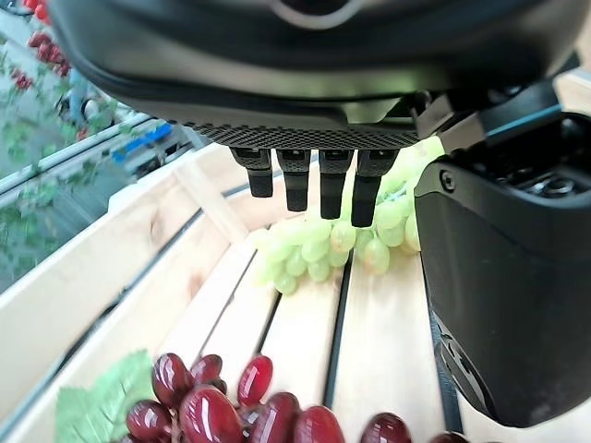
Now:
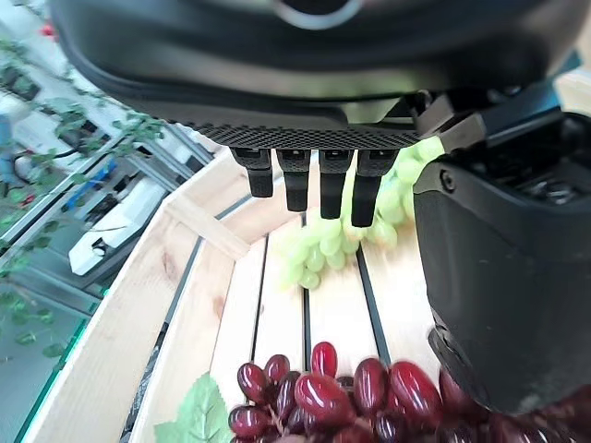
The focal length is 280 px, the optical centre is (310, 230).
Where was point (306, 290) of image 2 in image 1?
[279, 294]
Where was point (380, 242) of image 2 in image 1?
[370, 262]
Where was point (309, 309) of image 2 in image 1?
[274, 316]
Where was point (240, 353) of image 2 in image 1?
[195, 338]
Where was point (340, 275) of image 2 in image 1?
[318, 289]
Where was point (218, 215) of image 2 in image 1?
[225, 192]
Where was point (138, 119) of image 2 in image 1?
hidden
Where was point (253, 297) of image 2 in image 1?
[230, 286]
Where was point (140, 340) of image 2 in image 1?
[97, 292]
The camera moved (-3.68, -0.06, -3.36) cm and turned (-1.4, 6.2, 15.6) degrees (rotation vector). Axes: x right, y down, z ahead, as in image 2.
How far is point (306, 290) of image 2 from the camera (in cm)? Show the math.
In image 1: (279, 294)
Lens distortion: small
Corrected for the turn = (279, 294) rotated by (1.4, -6.2, -15.6) degrees = (266, 298)
Shift in x = 266 - 306 = -40 px
Pixels from centre = 266 - 310 = -44 px
Depth = (focal length · move right - pixels from centre · move ahead) / shift = (280 · (-3.68) - (-44) · (-3.36)) / (-40) = (-1030.4 - 147.84) / (-40) = -1178.24 / (-40) = 29.5 cm
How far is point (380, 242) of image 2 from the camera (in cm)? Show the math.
In image 1: (370, 262)
Lens distortion: small
Corrected for the turn = (370, 262) rotated by (1.4, -6.2, -15.6) degrees = (344, 242)
Shift in x = 344 - 380 = -36 px
Pixels from centre = 344 - 310 = 34 px
Depth = (focal length · move right - pixels from centre · move ahead) / shift = (280 · (-3.68) - 34 · (-3.36)) / (-36) = (-1030.4 - (-114.24)) / (-36) = -916.16 / (-36) = 25.4 cm
